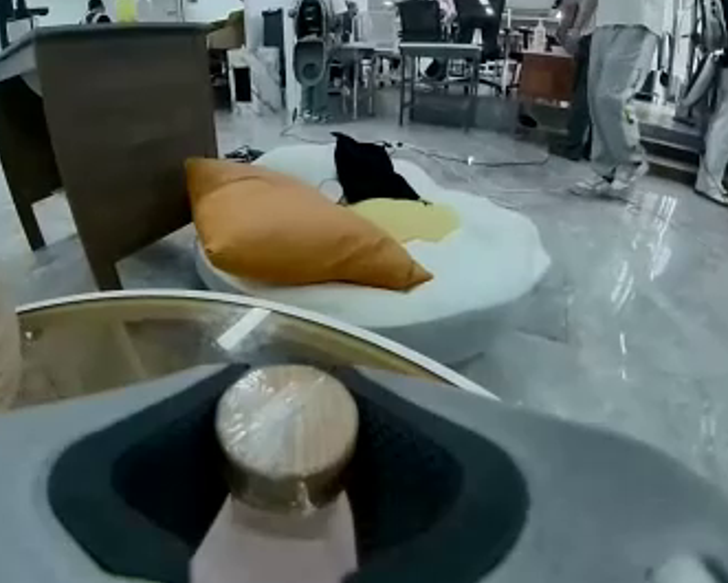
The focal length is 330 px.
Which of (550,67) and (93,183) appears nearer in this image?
(93,183)

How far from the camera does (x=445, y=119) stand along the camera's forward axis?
296.5 centimetres

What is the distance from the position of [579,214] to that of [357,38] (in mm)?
2877

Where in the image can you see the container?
[269, 575]

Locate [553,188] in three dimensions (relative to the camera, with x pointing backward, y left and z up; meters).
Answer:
(-1.751, -1.087, 0.523)

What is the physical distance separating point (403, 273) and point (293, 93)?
3.63 m

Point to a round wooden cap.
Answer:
[284,438]

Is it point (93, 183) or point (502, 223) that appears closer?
point (93, 183)

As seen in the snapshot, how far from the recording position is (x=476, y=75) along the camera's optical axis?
101.80 inches

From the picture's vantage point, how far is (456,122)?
9.622 ft

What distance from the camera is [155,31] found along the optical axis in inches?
19.85

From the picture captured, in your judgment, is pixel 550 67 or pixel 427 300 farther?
pixel 550 67

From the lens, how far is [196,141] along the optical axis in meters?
0.77

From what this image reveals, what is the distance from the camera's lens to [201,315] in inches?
10.28

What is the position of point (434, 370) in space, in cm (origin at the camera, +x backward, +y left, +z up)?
(-23.2, -4.7, -5.3)

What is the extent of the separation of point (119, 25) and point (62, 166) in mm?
332

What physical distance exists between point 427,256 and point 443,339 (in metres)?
0.21

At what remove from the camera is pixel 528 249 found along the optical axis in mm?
796

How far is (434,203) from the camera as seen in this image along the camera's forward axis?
1038 millimetres
